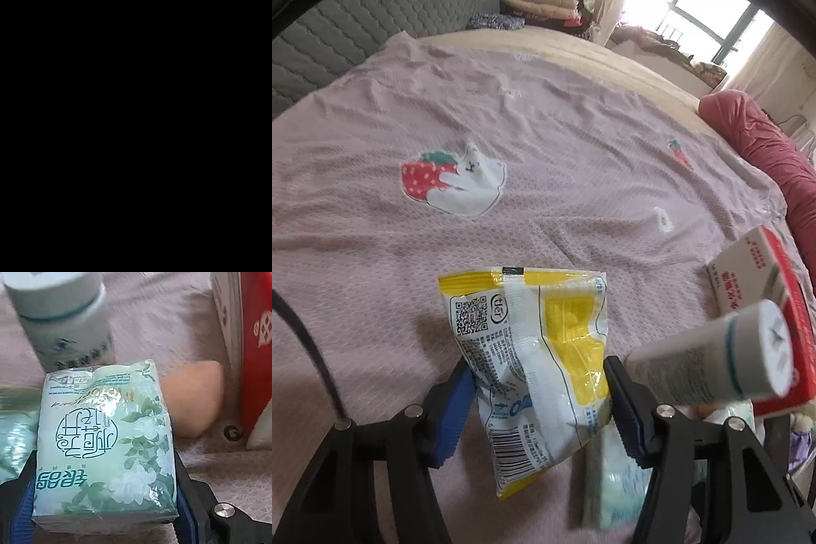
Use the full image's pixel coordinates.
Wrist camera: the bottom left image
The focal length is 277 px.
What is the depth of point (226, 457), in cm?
14.5
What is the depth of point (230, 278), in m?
0.170
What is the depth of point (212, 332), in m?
0.215
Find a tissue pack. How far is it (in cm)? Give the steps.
Pixel: (107, 450)
Edge pixels: (35, 447), (173, 446)
Size in the image = √((173 − 35)² + (447 − 446)²) = 138 px
Real size ≈ 5.4 cm
Distance = focal length × real size ÷ size in the image = 277 × 5.4 ÷ 138 = 10.8 cm
